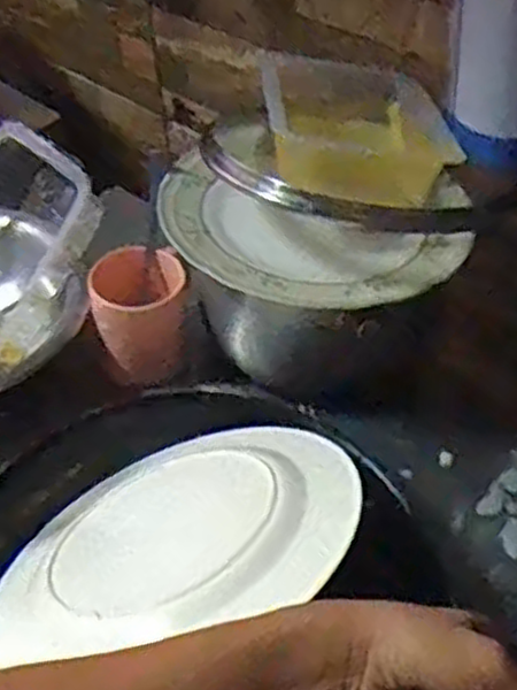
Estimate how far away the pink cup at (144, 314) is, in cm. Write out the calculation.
Endpoints: (137, 245), (137, 384)
True size ≈ 11.8 cm
Size in the image = 384 − 245 = 139 px
Focal length ≈ 850 px
Distance from the camera = focal length × true size / size in the image = 850 × 11.8 / 139 = 72.2 cm
